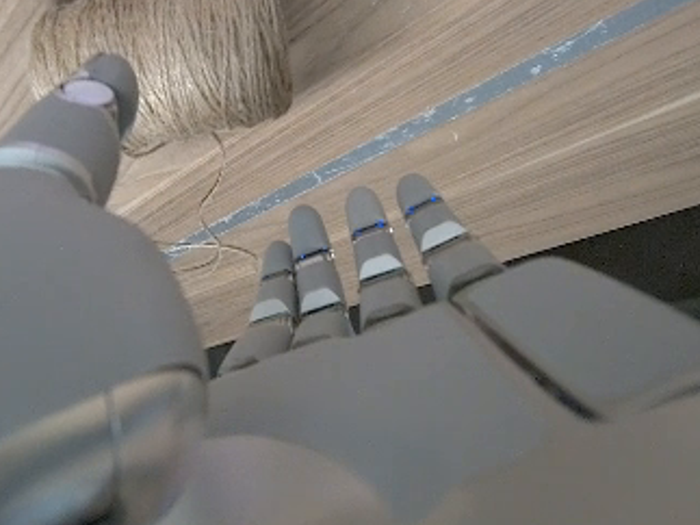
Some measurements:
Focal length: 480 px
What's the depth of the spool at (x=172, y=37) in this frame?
Approximately 17.6 cm.
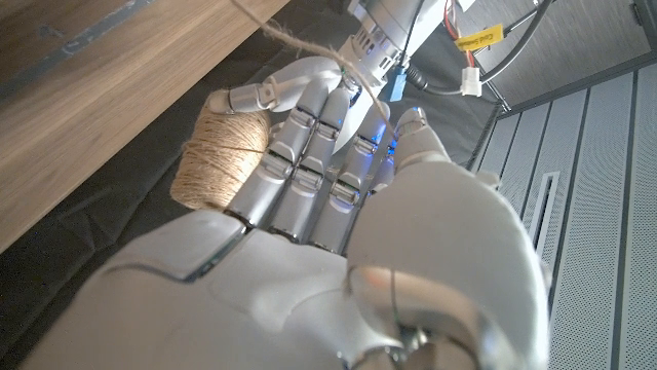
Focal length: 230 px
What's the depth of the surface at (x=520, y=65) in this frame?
Approximately 176.8 cm.
